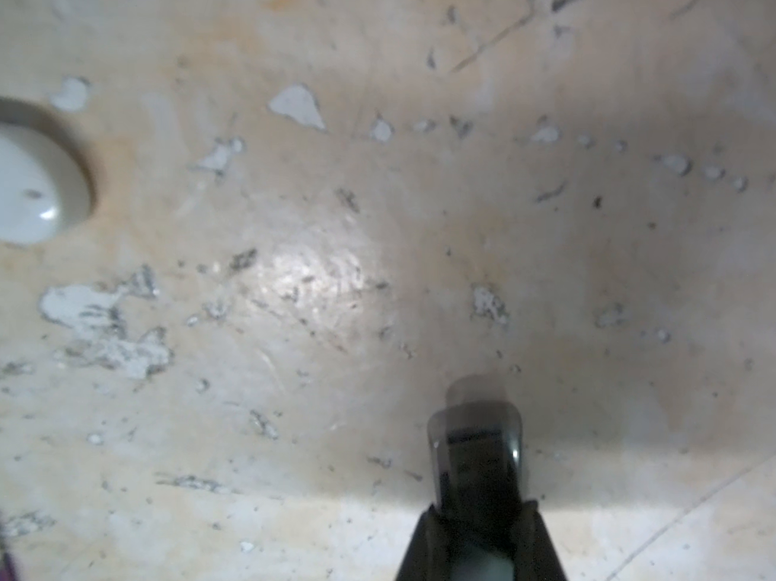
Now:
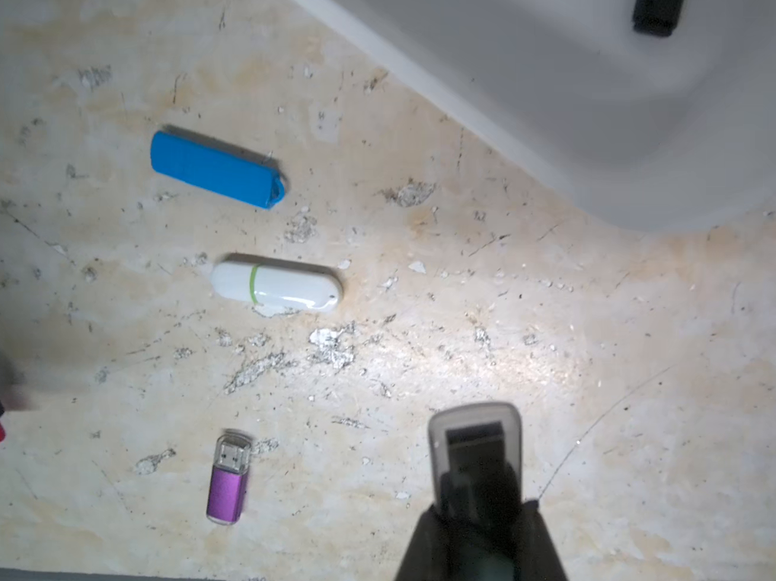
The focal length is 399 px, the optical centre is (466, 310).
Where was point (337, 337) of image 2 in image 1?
[114, 306]
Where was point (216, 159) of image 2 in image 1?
out of view
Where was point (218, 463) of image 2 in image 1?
out of view
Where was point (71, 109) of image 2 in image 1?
out of view
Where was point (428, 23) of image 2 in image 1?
out of view
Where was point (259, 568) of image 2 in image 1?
out of view
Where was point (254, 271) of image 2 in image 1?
out of view
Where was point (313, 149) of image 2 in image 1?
out of view
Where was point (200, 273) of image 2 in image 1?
out of view
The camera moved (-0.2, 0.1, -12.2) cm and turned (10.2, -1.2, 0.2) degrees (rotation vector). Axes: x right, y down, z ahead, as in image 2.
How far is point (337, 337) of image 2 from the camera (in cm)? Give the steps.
Match in image 1: (114, 306)
Lens distortion: small
With the camera's turn undone = (114, 306) rotated by (-10.2, 1.2, -0.2) degrees = (124, 378)
Parallax in x = 124 - 337 = -213 px
Pixels from centre = 124 - 466 = -342 px
Depth = (focal length * move right - pixels from centre * move ahead) / parallax = (399 * (-0.2) - (-342) * (-12.2)) / (-213) = (-79.8 - 4172.4) / (-213) = -4252.2 / (-213) = 20.0 cm
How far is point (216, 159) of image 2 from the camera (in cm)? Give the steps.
Match in image 1: out of view, so can't triangulate
Depth by eye ~ 17.0 cm
